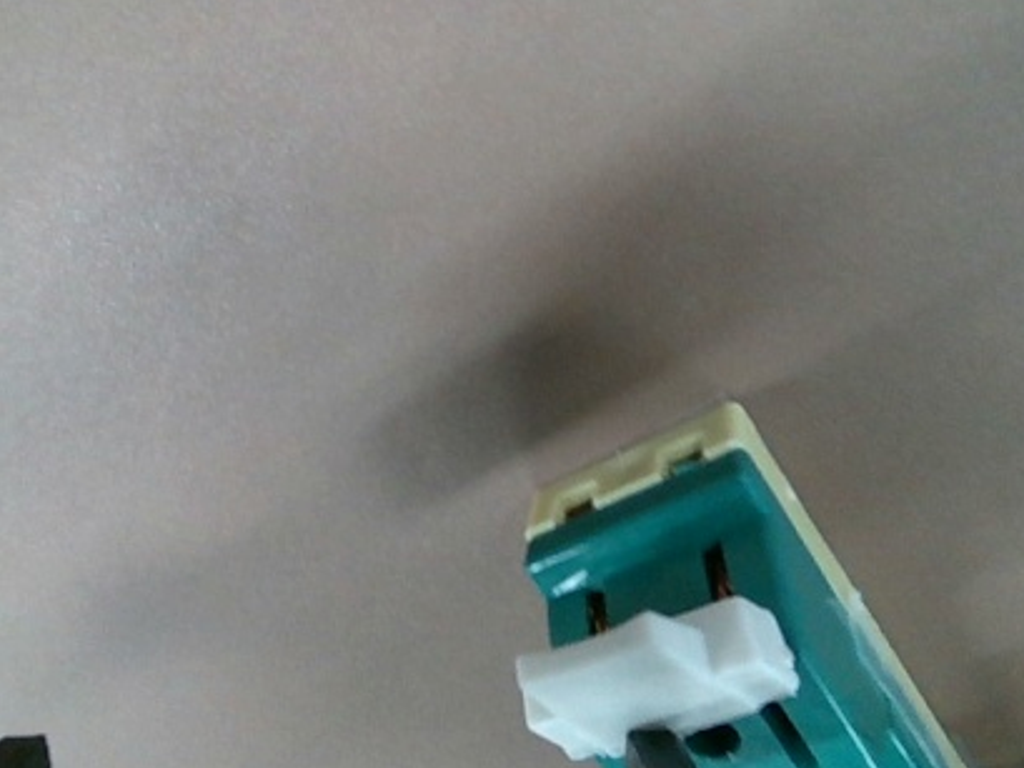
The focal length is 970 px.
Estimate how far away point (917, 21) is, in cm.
14.3
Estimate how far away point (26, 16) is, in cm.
17.3
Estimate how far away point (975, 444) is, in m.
0.169
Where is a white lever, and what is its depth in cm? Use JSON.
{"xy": [657, 684], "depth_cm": 14.3}
